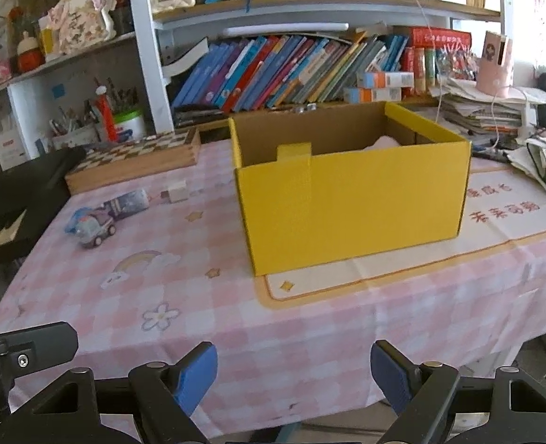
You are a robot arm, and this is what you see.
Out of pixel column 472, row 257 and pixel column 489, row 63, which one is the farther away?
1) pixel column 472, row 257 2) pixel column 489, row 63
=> 2
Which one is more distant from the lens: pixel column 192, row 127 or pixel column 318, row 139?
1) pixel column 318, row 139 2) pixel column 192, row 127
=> 2
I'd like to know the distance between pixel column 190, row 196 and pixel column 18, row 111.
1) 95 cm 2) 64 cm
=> 2
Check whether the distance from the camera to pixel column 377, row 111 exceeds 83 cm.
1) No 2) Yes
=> 1
